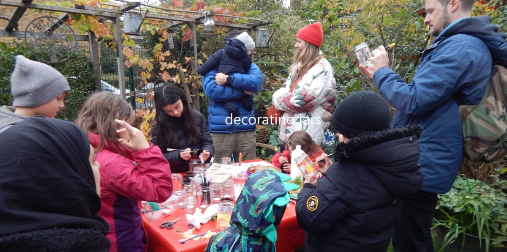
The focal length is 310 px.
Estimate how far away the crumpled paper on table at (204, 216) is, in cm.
182.0
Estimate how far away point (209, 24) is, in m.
5.195
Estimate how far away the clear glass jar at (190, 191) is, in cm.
212.9
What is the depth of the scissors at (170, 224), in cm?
177.0
